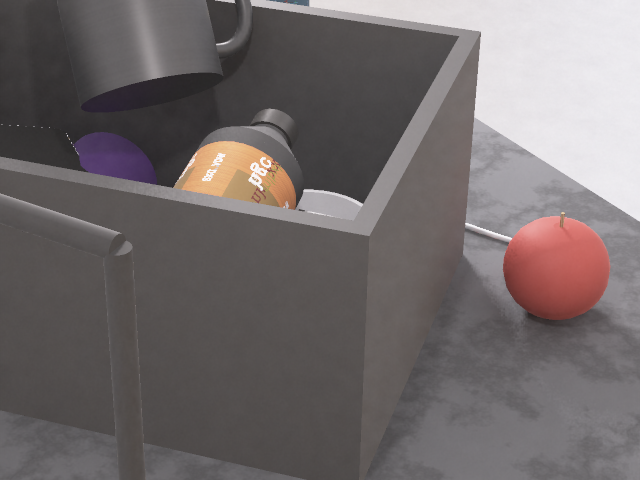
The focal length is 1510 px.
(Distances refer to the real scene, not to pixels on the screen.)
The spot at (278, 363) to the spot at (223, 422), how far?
Somewhere around 6.0 centimetres.
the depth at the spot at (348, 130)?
Close to 102.1 centimetres.
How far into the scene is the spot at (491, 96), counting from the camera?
Around 304.5 centimetres.
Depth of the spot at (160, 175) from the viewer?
I'd say 108.9 centimetres.
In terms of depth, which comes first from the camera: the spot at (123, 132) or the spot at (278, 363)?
Going with the spot at (278, 363).
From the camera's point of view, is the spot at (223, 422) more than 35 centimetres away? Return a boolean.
true
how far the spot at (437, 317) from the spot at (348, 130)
Estimated: 14.1 centimetres.
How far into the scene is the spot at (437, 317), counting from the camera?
Depth: 99.3 centimetres.
